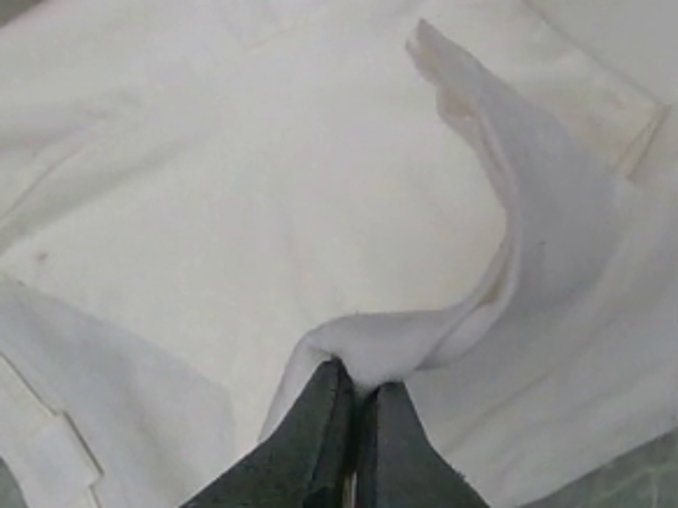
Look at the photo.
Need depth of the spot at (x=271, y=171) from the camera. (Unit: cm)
That's 36.0 centimetres.
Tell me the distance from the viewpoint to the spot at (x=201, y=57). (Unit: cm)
The spot at (x=201, y=57) sits about 36.2 centimetres away.
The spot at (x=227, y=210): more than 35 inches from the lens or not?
nope
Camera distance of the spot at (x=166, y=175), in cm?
Roughly 36.2 centimetres.
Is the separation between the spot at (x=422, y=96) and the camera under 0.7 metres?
yep
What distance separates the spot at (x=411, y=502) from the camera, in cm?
Somewhere near 8.8 centimetres.
